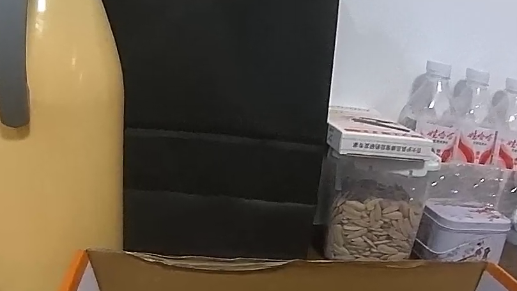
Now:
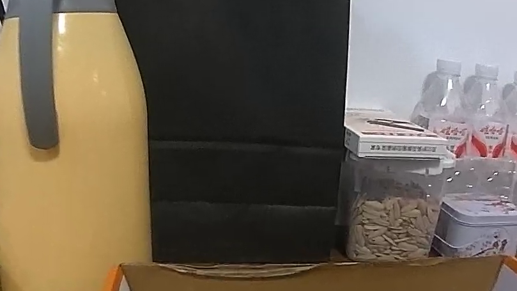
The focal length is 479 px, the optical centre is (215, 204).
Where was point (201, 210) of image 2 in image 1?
[177, 201]
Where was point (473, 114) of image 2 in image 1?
[462, 119]
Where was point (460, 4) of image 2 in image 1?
[454, 7]
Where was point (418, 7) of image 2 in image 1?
[411, 7]
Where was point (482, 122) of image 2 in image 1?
[470, 127]
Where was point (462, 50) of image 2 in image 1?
[455, 54]
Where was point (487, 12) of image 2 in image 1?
[481, 17]
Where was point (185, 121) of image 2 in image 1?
[164, 110]
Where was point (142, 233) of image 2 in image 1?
[113, 220]
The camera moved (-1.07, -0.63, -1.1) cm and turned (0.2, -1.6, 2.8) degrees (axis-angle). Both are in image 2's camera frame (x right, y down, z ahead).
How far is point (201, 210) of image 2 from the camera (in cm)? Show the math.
Same point in image 1: (177, 201)
Lens distortion: small
Corrected for the turn = (177, 201) rotated by (-0.2, 1.6, -2.8) degrees = (190, 204)
Shift in x = 190 - 201 = -11 px
Pixels from centre = 190 - 215 = -25 px
Depth = (focal length * move right - pixels from centre * move ahead) / shift = (479 * (-1.07) - (-25) * (-1.1)) / (-11) = (-512.53 - 27.5) / (-11) = -540.03 / (-11) = 49.1 cm
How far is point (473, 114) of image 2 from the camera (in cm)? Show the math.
Same point in image 1: (462, 119)
Lens distortion: too large to triangulate
Depth by eye: about 54.5 cm
